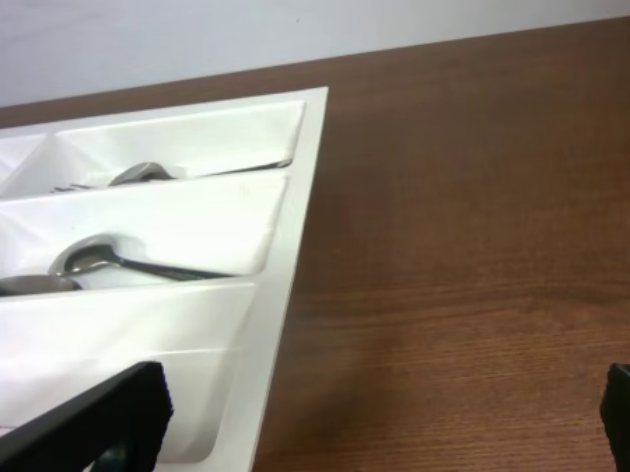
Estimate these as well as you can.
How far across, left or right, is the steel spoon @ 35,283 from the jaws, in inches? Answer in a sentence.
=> For the fingers to line up with the steel spoon @ 35,283, the hand should shift 9.8 inches to the left.
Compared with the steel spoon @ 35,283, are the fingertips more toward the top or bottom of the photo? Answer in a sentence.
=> The fingertips are closer to the bottom edge than the steel spoon @ 35,283.
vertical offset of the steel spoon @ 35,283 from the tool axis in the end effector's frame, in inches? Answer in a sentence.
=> For the arm to point straight at the steel spoon @ 35,283, its up/down shift in the end effector's frame is 4.2 inches down.
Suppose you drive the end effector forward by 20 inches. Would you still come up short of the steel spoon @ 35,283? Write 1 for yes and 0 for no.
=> 0
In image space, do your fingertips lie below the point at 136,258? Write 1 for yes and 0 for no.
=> 1.
